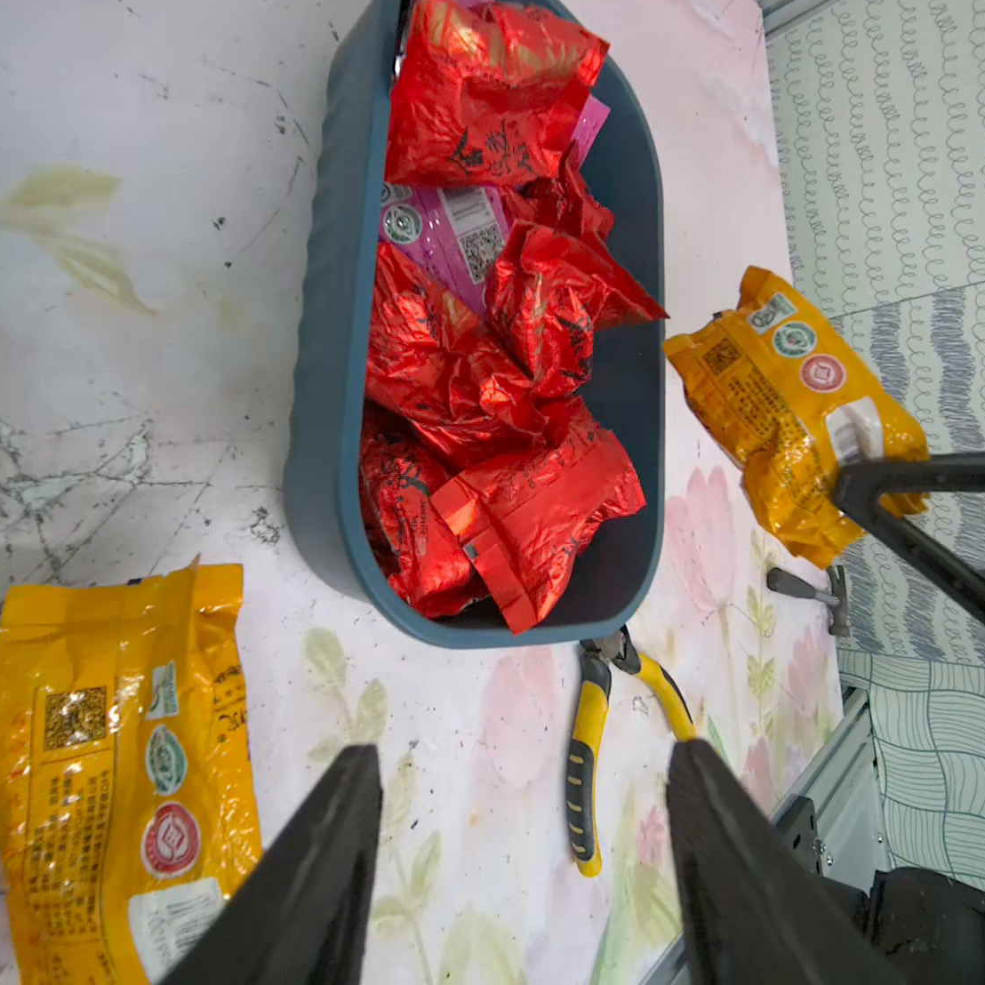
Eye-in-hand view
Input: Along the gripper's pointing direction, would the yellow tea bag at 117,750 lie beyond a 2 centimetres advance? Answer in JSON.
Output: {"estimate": true}
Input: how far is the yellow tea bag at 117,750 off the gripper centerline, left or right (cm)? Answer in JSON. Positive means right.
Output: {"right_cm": -10.1}
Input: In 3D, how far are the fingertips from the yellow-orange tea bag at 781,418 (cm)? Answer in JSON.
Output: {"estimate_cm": 18.3}
